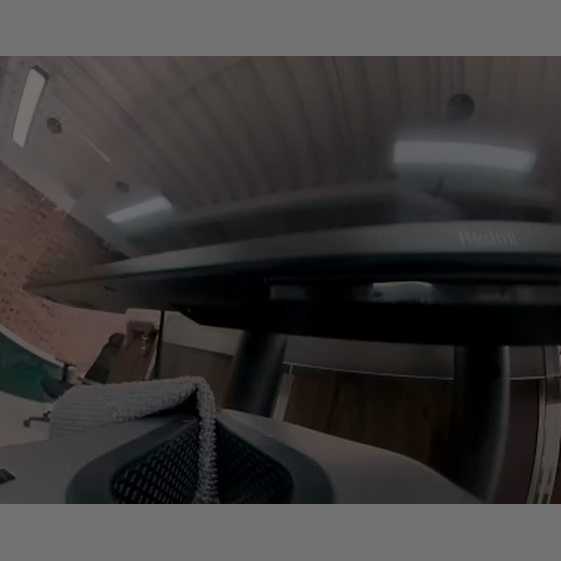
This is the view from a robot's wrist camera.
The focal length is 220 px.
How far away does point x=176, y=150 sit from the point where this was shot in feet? Estimated at 6.8 ft.
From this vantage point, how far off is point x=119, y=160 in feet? The depth is 6.8 ft.
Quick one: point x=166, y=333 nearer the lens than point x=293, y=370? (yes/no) no
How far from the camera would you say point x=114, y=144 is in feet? About 6.2 ft.
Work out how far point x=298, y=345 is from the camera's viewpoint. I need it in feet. 1.2 ft from the camera.
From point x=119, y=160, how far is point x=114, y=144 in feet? My estimate is 0.8 ft.
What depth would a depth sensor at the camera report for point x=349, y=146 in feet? Approximately 6.6 ft.
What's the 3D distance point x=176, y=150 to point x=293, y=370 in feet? ~8.5 ft
